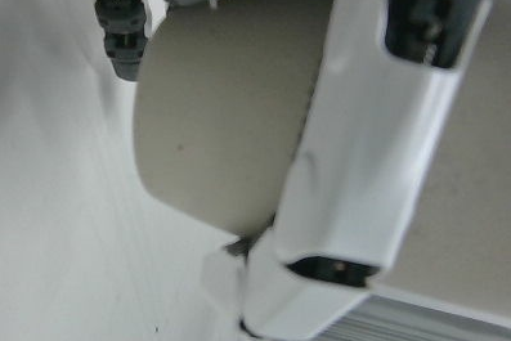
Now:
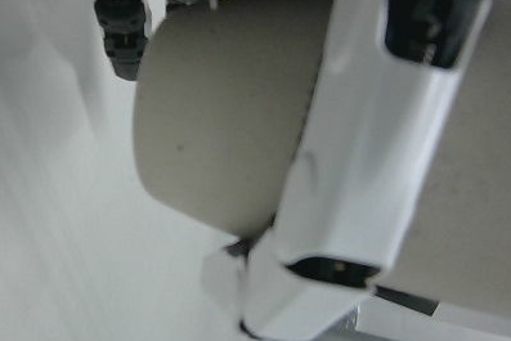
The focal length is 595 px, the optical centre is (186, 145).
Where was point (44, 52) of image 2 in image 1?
hidden
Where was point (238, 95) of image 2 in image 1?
moved
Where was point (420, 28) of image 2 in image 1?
on the gripper
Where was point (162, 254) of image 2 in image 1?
hidden
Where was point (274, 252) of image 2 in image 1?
on the gripper
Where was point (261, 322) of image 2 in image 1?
on the gripper
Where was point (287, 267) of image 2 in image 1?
on the gripper
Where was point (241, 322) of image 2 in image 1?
on the gripper
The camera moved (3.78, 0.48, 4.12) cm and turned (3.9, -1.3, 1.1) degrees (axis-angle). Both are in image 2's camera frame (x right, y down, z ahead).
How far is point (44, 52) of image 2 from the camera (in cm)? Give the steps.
Same point in image 1: hidden, so can't triangulate
Depth ≈ 24.2 cm
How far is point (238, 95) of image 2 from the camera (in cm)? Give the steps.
Same point in image 1: it moved, so can't triangulate
Depth ≈ 10.5 cm
